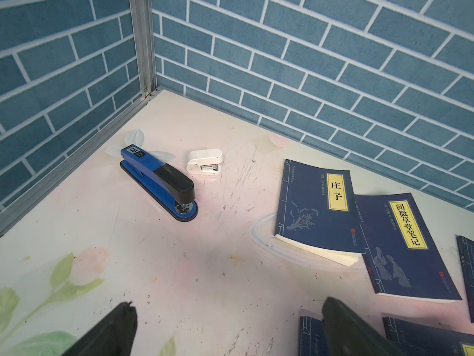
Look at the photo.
The length of the small white stapler is about 6 cm.
The true width of the small white stapler is 4 cm.
Measured point to point, the small white stapler @ [204, 160] and the dark blue book @ [402, 257] are 37 cm apart.
